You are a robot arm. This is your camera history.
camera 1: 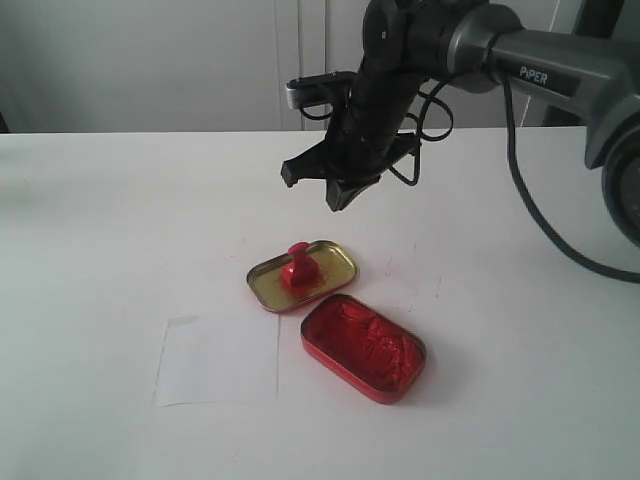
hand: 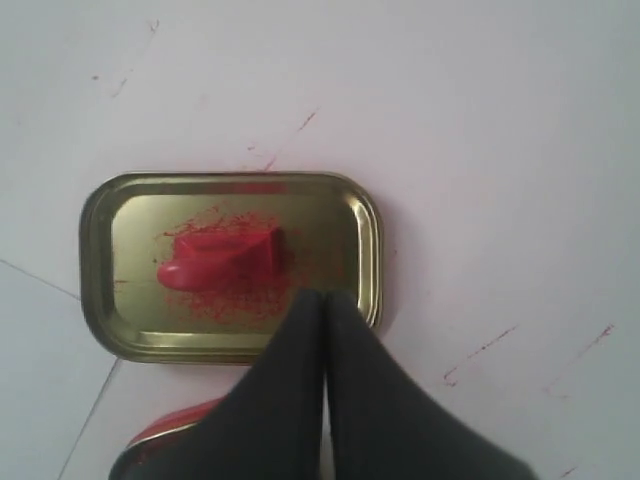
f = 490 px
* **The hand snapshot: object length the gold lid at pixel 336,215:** 0.140 meters
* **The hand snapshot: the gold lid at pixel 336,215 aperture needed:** 0.086 meters
